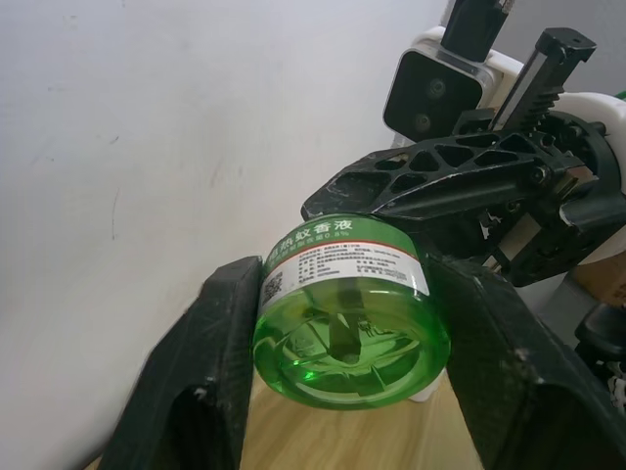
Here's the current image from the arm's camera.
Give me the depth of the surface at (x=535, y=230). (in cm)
About 12.1 cm.
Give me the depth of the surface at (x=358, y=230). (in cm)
About 8.5 cm.
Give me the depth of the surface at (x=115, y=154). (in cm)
About 24.5 cm.
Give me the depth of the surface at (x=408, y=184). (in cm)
About 10.1 cm.
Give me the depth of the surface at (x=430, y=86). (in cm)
About 15.1 cm.
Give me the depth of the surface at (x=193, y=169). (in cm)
About 30.2 cm.
